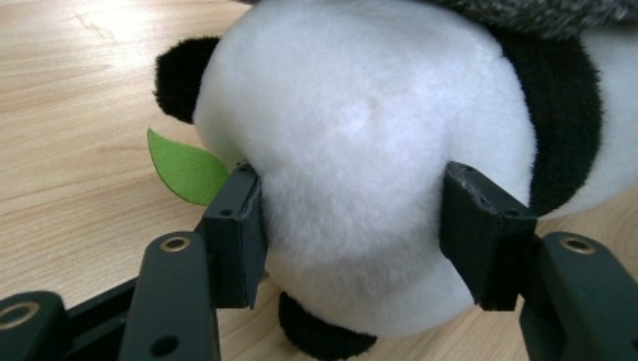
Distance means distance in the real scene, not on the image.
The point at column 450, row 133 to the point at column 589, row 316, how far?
5.3 centimeters
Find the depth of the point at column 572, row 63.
11.4 centimeters
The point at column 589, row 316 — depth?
4.6 centimeters
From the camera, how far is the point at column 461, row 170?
8.3 centimeters
